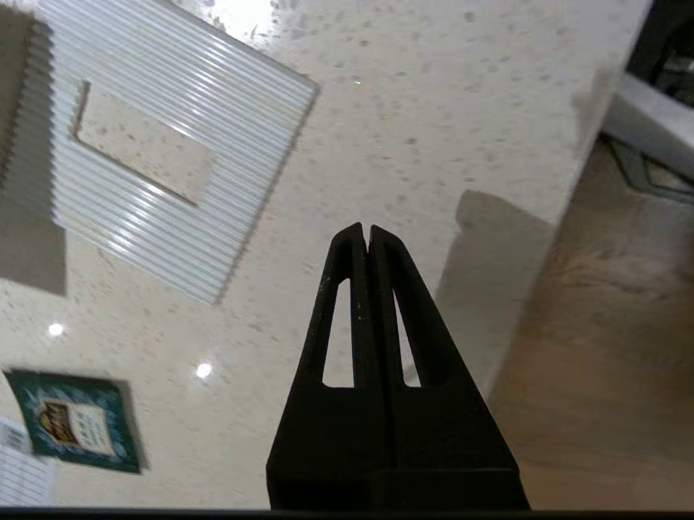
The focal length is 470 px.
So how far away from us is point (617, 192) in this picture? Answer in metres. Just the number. 0.934
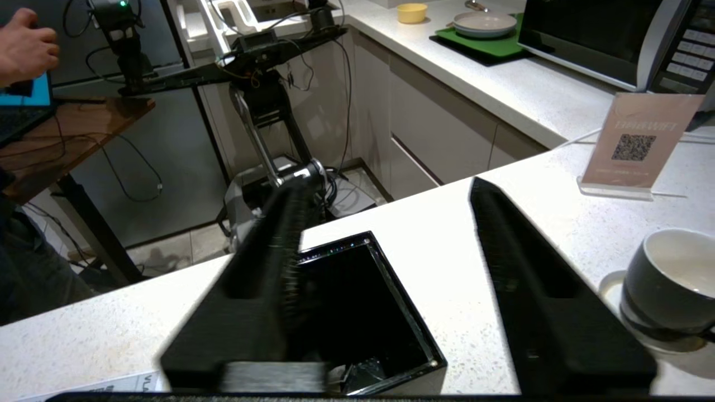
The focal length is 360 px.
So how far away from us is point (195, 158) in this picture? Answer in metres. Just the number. 1.683
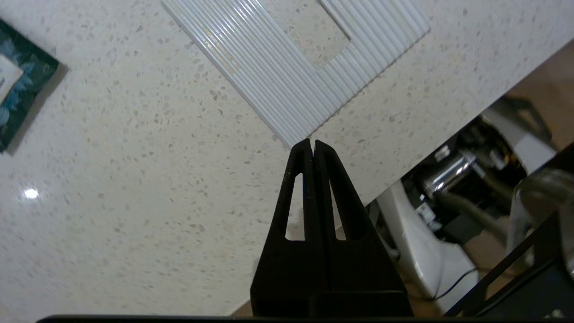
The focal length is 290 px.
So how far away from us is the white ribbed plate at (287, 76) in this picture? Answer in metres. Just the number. 0.195
